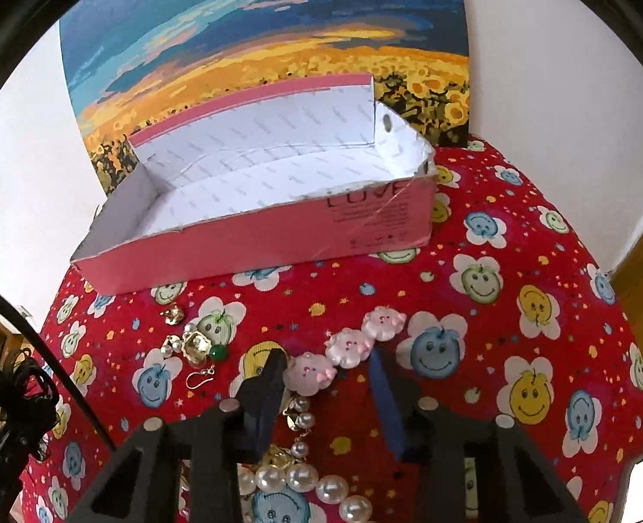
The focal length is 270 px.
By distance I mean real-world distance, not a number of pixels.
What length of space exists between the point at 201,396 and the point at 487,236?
0.206 m

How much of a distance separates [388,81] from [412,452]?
29.8cm

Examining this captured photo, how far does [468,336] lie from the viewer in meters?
0.118

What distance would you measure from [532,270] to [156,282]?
263mm

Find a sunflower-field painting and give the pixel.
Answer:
(260,43)

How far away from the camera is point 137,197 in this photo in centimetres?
24.4

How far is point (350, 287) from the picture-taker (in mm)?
149

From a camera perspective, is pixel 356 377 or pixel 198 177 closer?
pixel 356 377

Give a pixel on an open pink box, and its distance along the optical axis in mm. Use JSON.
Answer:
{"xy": [282, 238], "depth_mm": 146}

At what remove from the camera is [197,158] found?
26.3cm

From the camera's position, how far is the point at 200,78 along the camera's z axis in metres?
0.212

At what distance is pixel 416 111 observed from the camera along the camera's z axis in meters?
0.245

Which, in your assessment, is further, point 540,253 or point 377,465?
point 540,253

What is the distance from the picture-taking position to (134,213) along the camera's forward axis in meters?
0.237

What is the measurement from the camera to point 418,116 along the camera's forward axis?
0.249 metres

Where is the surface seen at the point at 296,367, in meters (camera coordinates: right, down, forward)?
(-0.012, 0.050, 0.119)

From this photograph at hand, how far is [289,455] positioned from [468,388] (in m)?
0.087

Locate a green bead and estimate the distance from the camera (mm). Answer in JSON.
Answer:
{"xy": [218, 352], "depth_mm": 126}

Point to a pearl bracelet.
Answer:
(325, 485)

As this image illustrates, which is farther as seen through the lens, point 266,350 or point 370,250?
point 370,250

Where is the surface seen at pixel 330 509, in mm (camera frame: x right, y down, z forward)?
(3, 100, 73)
